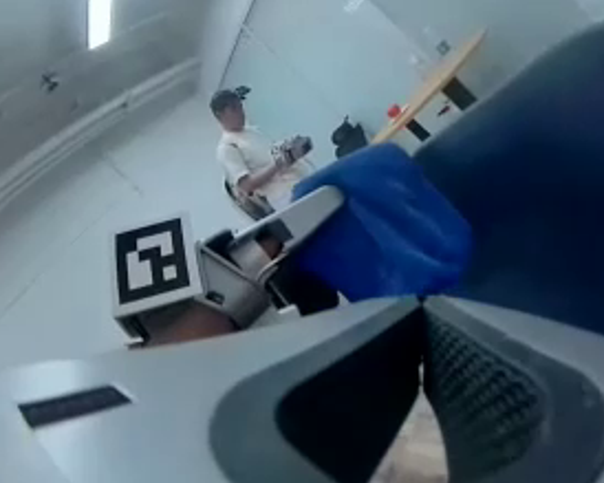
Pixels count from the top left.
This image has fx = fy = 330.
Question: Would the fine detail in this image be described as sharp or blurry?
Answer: Blurry

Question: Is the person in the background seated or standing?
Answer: Seated

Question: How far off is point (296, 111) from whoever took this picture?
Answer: 3.27 metres

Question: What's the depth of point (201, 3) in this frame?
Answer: 2.97 metres

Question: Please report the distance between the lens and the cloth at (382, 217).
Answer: 0.29 metres

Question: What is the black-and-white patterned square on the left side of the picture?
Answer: It is a square fiducial marker of the kind used for visual tracking.

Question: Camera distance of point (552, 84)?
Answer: 0.16 metres

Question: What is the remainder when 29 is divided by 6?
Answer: The remainder is 5

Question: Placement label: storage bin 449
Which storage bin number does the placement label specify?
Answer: Bin 449

